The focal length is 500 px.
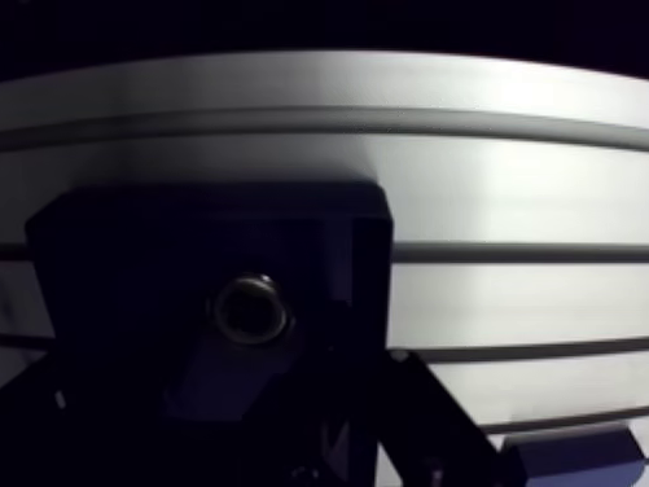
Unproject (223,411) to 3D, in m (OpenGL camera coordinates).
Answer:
(-0.046, -0.076, -0.214)

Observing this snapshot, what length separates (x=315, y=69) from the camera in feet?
0.516

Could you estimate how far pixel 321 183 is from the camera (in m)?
0.172

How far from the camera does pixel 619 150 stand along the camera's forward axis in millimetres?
165

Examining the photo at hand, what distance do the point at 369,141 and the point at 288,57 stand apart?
4.0 cm

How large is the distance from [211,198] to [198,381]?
8.9 centimetres

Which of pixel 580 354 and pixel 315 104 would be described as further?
pixel 580 354

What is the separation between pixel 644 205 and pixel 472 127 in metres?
0.083

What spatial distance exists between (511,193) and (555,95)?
0.133 feet

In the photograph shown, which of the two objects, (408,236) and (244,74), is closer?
(244,74)

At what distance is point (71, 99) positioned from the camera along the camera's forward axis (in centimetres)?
16.1

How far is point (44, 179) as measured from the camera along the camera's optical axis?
0.577 feet

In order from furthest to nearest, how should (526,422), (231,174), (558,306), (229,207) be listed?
(526,422) → (558,306) → (231,174) → (229,207)

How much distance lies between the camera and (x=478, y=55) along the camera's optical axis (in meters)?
0.153

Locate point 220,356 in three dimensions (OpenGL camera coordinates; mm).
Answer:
(-43, -47, -200)

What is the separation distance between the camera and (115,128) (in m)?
0.173

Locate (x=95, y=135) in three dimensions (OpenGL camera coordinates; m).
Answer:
(-0.088, 0.042, -0.173)

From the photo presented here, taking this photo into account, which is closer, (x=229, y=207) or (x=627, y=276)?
(x=229, y=207)

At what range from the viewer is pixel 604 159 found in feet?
0.547

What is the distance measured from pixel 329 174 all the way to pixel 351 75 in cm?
3.6

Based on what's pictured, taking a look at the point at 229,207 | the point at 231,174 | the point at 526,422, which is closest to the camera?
the point at 229,207

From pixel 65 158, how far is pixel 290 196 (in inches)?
3.62

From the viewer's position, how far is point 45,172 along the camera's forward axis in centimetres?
17.4
